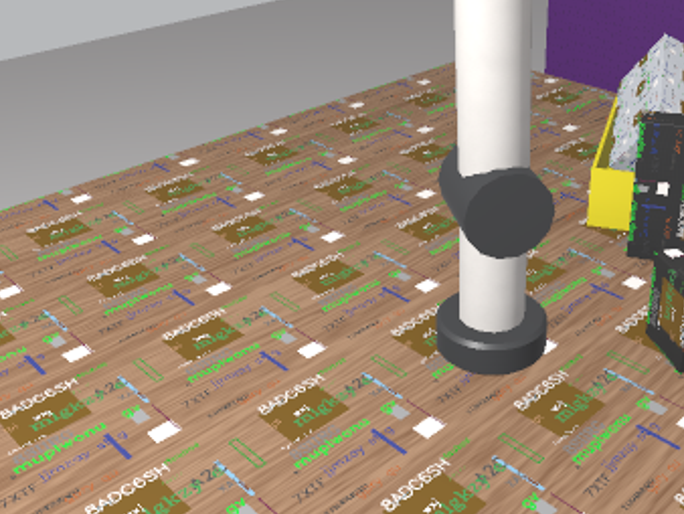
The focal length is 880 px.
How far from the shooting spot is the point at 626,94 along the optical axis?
1051 millimetres

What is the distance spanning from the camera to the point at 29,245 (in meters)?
1.071

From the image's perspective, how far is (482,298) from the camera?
0.783m

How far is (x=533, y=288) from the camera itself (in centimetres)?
92.2

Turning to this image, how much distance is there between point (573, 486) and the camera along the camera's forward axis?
67.7 centimetres
